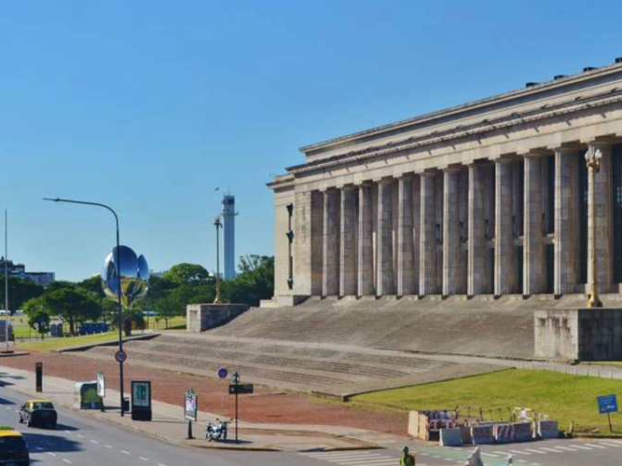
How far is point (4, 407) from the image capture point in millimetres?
72906

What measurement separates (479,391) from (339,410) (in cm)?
797

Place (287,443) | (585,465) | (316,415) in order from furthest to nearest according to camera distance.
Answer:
(316,415) → (287,443) → (585,465)

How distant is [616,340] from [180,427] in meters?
28.3

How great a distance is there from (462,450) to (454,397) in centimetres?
1472

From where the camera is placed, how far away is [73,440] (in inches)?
2202

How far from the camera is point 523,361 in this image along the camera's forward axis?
77.2 m

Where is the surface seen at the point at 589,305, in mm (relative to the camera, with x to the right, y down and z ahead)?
(17270, 4476, 74664)

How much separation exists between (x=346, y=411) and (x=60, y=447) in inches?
715

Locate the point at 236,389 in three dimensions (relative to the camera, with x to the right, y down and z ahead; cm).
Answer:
(-360, 754, 5830)

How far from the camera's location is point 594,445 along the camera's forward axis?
50691 mm

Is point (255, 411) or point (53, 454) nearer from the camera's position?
point (53, 454)

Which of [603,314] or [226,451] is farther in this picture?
[603,314]

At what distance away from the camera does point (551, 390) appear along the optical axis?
211 feet

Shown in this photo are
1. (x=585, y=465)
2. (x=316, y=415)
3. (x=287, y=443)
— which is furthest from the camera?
(x=316, y=415)

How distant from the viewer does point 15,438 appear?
4490 cm

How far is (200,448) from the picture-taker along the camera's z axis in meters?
53.3

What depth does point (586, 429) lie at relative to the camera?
5422 centimetres

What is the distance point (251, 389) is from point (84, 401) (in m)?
15.7

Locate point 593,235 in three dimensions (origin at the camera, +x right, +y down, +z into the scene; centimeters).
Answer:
(1774, 15, 7566)

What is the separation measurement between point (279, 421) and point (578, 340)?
813 inches

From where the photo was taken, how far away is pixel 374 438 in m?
55.0

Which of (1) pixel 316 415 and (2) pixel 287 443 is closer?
(2) pixel 287 443
